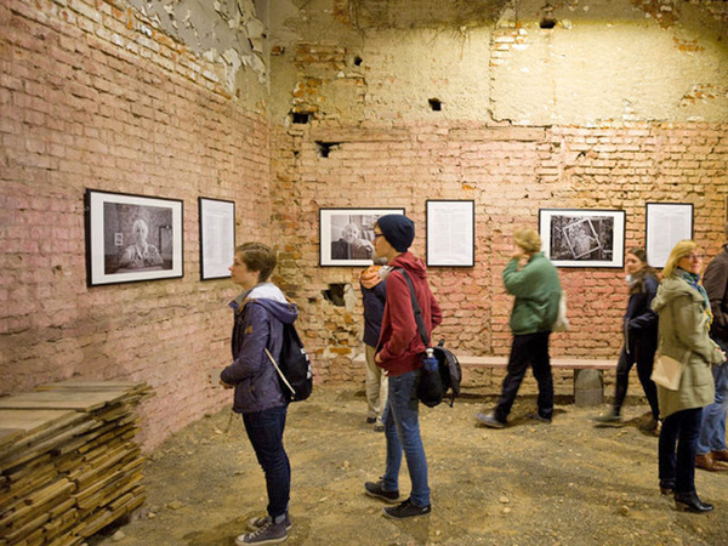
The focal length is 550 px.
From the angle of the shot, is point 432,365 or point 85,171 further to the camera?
point 85,171

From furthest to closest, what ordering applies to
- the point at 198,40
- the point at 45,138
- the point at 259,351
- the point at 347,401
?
the point at 347,401 > the point at 198,40 > the point at 45,138 > the point at 259,351

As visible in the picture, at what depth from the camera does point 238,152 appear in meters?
6.30

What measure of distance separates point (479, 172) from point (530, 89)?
121cm

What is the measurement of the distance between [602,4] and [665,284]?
4.75 meters

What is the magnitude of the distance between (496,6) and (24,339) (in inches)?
249

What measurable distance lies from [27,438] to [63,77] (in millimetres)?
2543

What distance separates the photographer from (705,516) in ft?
11.7

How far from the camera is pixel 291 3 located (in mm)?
6977

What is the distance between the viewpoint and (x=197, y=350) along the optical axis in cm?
557

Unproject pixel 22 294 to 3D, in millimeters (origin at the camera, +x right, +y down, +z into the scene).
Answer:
(-2192, 136, 3516)

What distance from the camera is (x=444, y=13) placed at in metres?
6.92

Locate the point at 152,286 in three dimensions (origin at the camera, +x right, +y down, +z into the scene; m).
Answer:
(-1.88, 0.12, 4.86)

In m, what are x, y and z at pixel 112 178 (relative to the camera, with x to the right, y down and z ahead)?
(-1.99, -0.74, 4.34)

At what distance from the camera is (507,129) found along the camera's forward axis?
6.86 meters

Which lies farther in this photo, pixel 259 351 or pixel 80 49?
pixel 80 49

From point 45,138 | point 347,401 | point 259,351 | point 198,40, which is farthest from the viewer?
point 347,401

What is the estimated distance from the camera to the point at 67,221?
388cm

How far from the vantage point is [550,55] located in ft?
22.5

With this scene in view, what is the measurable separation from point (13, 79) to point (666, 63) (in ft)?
23.0

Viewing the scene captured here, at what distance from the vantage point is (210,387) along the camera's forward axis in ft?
19.3

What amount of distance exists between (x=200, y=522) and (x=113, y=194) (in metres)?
2.53
